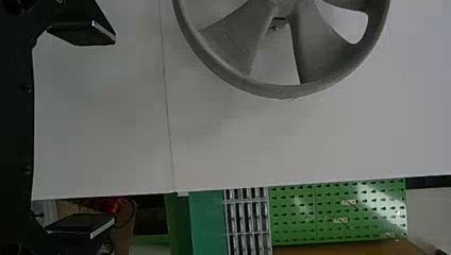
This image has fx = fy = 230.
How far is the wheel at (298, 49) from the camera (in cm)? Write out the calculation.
Real span ≈ 23.4 cm
Edges: (193, 49), (371, 49)
Apparent span = 371 − 193 = 178 px
Depth = focal length × real span ÷ apparent span = 230 × 23.4 ÷ 178 = 30.2 cm
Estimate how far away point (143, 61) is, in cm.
40.9
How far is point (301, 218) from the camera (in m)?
1.274
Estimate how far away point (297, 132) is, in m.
0.400
